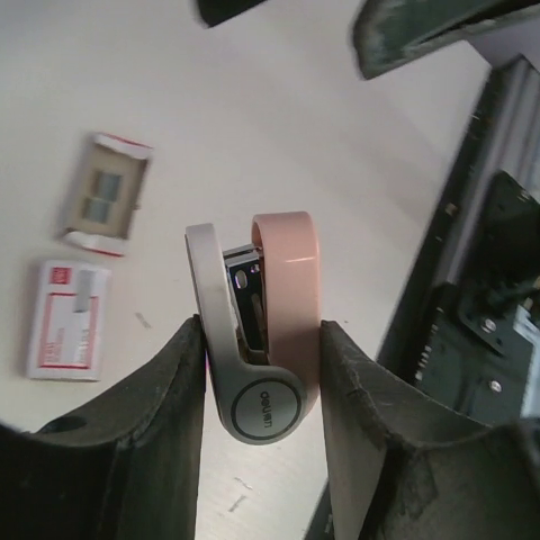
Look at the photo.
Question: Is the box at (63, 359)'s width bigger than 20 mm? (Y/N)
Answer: Y

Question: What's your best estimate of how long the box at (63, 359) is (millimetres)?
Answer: 68 mm

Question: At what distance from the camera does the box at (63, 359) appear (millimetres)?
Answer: 265 mm

